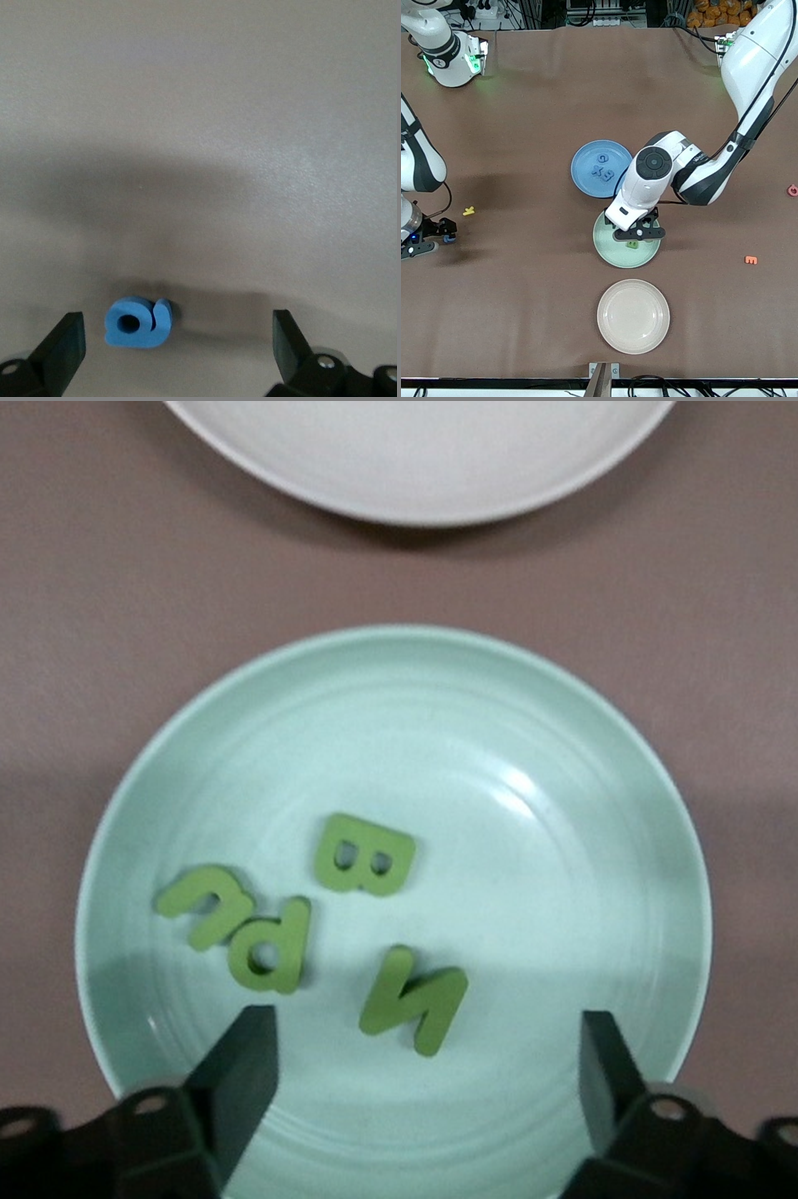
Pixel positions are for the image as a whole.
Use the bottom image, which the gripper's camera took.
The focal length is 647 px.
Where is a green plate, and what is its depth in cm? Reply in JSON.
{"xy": [647, 832], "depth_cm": 21.4}
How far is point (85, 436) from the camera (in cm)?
20.5
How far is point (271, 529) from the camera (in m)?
0.213
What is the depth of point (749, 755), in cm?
23.6
